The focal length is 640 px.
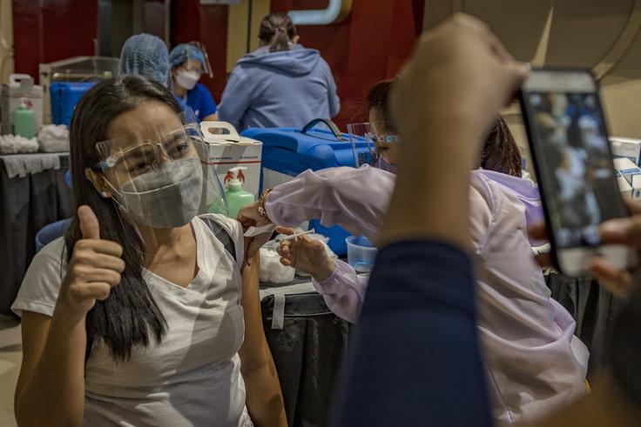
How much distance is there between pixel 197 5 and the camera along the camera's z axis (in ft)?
25.8

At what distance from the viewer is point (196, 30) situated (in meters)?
7.94

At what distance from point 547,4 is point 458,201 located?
495 cm

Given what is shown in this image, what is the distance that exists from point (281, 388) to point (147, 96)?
36.4 inches

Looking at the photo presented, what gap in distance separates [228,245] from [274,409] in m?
0.44

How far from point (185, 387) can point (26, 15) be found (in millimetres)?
6921

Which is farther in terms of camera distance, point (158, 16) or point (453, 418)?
point (158, 16)

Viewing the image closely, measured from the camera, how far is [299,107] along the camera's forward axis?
13.3 feet

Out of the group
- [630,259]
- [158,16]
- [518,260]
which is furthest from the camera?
[158,16]

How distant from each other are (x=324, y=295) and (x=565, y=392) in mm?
596

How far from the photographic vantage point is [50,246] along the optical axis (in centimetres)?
131

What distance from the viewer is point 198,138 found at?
139 cm

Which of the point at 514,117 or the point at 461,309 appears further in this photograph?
the point at 514,117

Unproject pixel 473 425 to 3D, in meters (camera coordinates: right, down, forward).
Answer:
(0.10, 0.14, 0.44)

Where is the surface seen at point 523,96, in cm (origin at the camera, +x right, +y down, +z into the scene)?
(19, -11, 61)

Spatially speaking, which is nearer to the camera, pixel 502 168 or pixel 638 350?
pixel 638 350

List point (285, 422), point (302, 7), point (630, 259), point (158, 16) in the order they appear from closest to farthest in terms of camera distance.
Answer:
point (630, 259)
point (285, 422)
point (302, 7)
point (158, 16)

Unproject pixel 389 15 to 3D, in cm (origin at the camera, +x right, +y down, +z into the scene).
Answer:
(61, -174, 563)

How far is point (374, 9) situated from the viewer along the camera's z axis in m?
5.71

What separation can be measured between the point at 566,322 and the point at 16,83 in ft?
11.4

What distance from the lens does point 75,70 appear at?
548cm

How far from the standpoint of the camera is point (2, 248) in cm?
340

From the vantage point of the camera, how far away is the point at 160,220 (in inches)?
51.5
